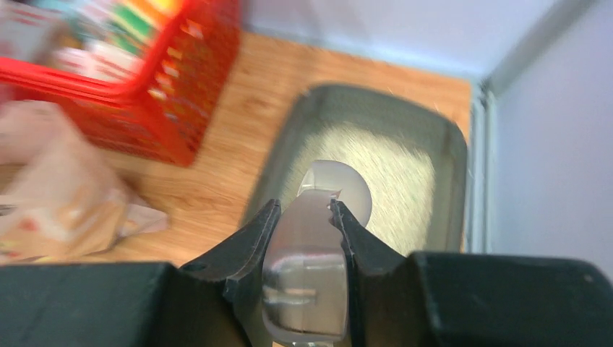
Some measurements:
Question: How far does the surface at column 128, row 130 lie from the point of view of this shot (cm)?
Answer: 38.0 centimetres.

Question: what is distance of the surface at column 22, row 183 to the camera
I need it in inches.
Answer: 10.7 inches.

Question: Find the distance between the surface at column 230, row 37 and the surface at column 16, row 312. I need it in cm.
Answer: 51.1 centimetres.

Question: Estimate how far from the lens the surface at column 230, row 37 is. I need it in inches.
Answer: 19.0 inches.

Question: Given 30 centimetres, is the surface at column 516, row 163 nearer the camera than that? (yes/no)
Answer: No.

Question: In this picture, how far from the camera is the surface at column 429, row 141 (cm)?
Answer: 44.0 centimetres.

